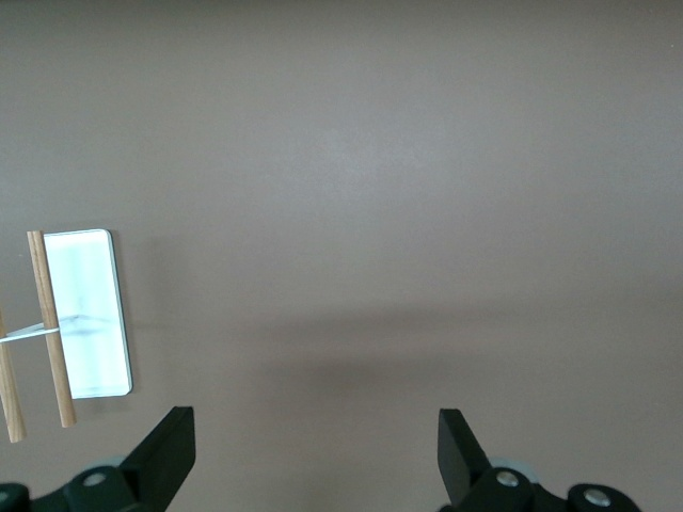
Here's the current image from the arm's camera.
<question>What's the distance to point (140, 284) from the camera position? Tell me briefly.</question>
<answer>582 millimetres or so.</answer>
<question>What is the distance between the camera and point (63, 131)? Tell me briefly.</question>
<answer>Estimated at 569 millimetres.</answer>
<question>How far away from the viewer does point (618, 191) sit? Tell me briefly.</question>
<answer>I'd say 538 millimetres.</answer>
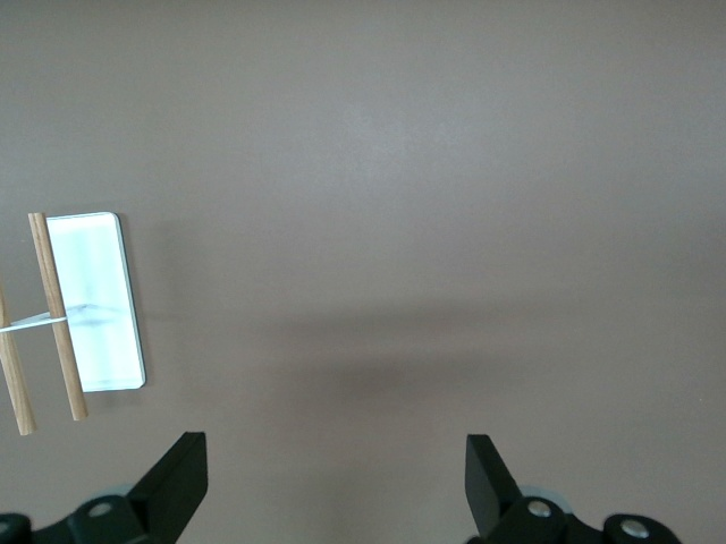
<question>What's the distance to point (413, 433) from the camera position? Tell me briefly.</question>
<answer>590 millimetres or so.</answer>
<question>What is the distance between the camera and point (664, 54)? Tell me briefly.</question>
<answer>Estimated at 506 millimetres.</answer>
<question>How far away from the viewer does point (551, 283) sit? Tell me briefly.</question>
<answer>I'd say 551 millimetres.</answer>
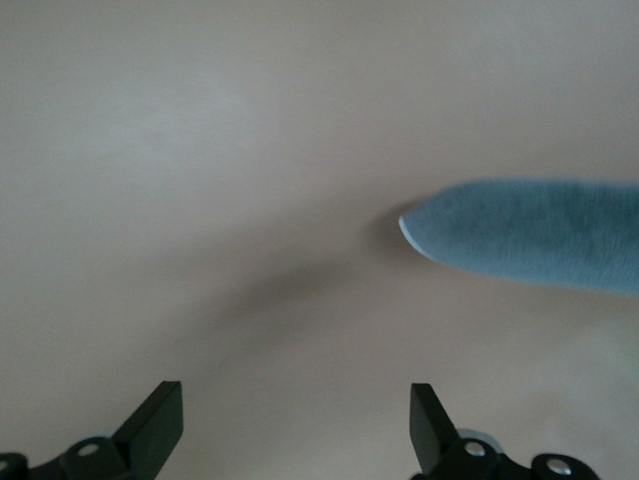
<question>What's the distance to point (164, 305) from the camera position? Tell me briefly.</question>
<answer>437 millimetres or so.</answer>
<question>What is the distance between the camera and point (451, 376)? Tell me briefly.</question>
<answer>Estimated at 554 millimetres.</answer>
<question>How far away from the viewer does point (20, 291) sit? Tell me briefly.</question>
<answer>I'd say 398 millimetres.</answer>
